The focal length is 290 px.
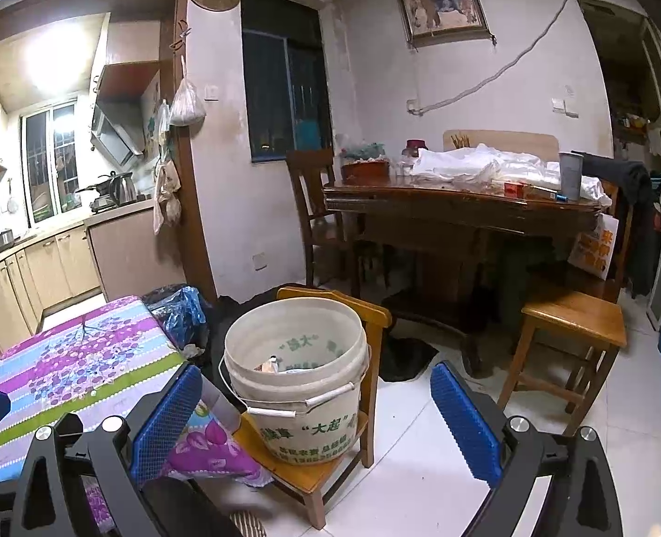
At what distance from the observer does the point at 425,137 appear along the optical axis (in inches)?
70.22

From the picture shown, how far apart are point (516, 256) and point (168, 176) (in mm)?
1718

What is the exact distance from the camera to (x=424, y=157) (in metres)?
1.335

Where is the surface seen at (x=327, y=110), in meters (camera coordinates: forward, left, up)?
(2.066, 0.010, 1.283)

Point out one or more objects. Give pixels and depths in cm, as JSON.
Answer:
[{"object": "floor", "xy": [434, 490], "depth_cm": 61.9}, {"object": "bucket", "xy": [299, 374], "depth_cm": 40.1}, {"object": "smooth wooden chair", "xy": [313, 472], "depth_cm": 51.0}]

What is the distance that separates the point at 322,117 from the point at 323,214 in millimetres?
838

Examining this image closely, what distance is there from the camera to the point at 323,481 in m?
0.509

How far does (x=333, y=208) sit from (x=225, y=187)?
0.799 metres

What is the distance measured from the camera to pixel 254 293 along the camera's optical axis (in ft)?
5.555

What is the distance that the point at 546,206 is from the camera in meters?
0.608

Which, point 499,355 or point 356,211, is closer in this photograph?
point 356,211

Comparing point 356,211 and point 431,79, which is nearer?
point 356,211

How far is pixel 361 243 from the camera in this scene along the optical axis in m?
1.708

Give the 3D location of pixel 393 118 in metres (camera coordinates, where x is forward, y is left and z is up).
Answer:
(1.907, -0.479, 1.124)

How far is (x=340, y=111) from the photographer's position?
6.666ft

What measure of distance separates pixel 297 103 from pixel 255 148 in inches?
22.97

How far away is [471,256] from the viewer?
2.624 feet

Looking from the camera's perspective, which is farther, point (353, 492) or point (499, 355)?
point (499, 355)
